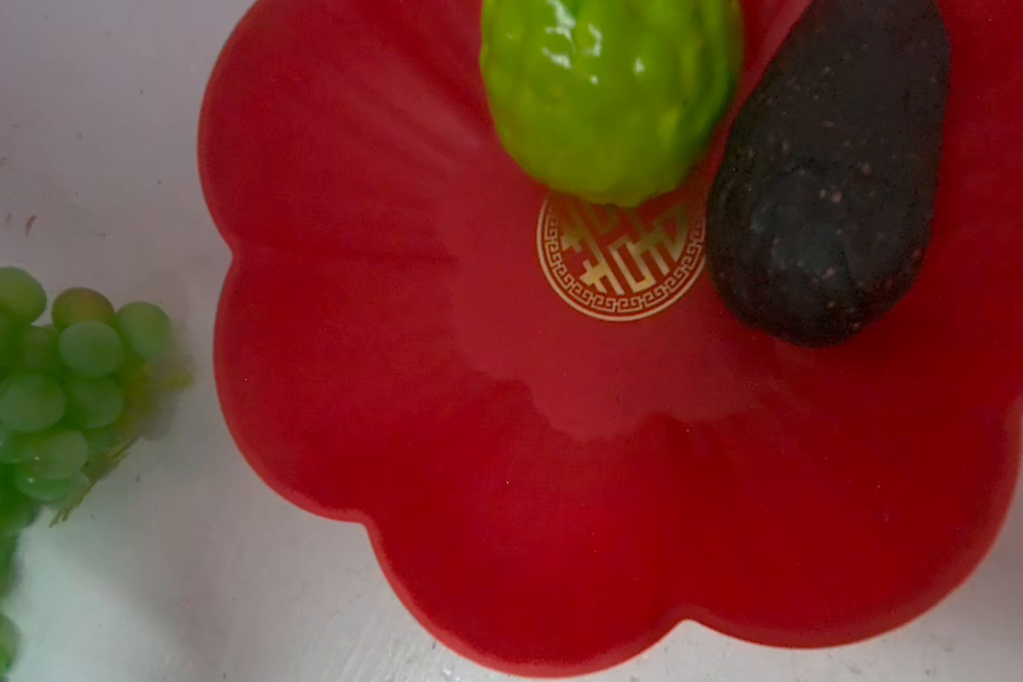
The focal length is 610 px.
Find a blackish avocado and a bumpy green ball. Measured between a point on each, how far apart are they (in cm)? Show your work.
Blackish avocado: at (824, 188), depth ≈ 14.6 cm
Bumpy green ball: at (613, 17), depth ≈ 15.6 cm
Difference across the image ≈ 6.7 cm
Depth difference = 15.6 − 14.6 = 1.0 cm
Total distance = √(difference across the image² + depth difference²) = √(6.7² + 1.0²) = 6.8 cm
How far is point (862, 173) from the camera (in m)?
0.146
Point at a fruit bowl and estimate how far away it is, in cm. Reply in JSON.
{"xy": [498, 384], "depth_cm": 21.3}
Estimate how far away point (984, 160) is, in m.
0.165
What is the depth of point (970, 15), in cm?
16.7
